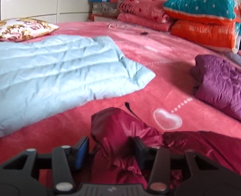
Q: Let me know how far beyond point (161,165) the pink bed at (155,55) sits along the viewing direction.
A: Around 51.5 cm
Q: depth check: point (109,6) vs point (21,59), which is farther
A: Point (109,6)
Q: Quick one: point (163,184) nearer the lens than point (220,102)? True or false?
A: True
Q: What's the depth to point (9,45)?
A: Around 25.9 cm
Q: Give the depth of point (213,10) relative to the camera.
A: Around 84.1 cm
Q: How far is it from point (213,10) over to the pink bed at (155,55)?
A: Around 71.9 cm
